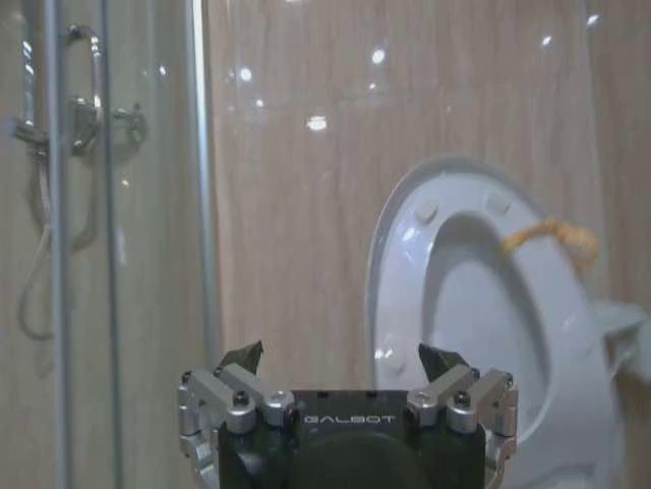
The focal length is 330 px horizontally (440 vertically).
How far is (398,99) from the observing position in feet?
3.066

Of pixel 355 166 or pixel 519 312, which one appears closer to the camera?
pixel 519 312

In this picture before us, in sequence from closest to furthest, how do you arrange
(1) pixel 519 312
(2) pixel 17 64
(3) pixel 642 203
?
(1) pixel 519 312 < (3) pixel 642 203 < (2) pixel 17 64

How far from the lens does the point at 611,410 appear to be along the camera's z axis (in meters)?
0.477

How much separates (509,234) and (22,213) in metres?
1.260

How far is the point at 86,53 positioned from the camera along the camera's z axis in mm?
537

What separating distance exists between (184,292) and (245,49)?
0.564 m

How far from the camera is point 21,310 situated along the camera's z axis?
3.102 ft

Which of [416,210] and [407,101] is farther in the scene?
[407,101]

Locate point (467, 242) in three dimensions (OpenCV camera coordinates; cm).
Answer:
(27.5, -1.0, 63.8)

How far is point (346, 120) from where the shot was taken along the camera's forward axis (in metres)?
0.943

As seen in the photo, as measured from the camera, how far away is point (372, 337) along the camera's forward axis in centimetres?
54.6

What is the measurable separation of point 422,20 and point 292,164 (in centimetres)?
48.6

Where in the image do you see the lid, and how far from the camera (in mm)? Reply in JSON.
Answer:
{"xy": [401, 238], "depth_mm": 612}

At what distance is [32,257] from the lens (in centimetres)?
94.8

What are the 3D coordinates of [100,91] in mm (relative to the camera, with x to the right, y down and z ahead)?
(-370, -195, 542)

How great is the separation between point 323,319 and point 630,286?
0.781 m

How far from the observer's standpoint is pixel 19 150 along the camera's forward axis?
97.8 centimetres
